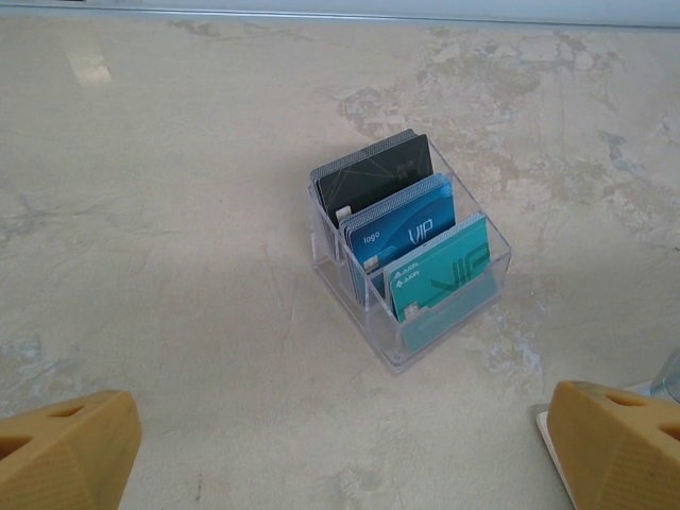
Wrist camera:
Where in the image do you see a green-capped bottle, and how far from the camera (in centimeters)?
This photo doesn't show any green-capped bottle.
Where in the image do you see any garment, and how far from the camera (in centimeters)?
I'd need a view that shows the garment, and this one doesn't.
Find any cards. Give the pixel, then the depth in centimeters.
[410, 240], 27 centimeters
